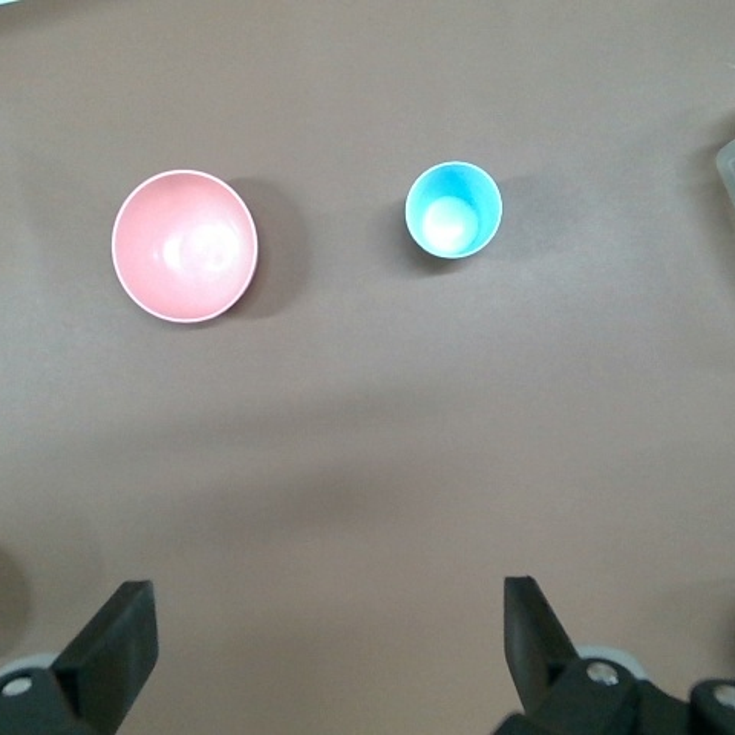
The sideways and vertical offset from the gripper's axis to the blue bowl located at (454, 205) is 9.0 centimetres right and 16.5 centimetres up.
The along-axis distance from the fingertips to the blue bowl located at (454, 205) works out to 40.1 centimetres.
